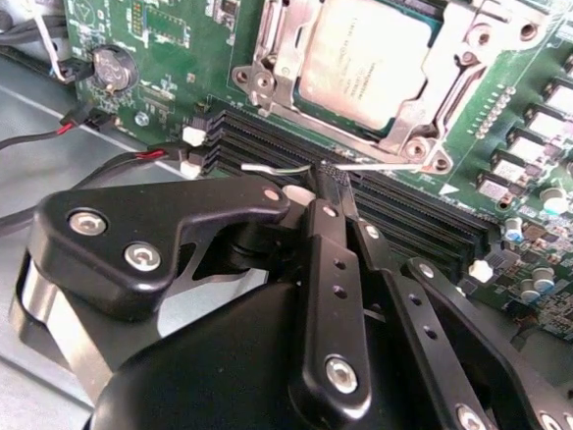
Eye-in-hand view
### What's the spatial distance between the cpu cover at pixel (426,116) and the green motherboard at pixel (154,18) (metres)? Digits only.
0.13

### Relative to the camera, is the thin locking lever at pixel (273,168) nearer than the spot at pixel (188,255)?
no

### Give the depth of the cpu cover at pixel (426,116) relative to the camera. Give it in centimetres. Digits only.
15

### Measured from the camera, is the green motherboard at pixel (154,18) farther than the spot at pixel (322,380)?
yes

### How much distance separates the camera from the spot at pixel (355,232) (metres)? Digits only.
0.13

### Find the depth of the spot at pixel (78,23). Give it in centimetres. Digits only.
19

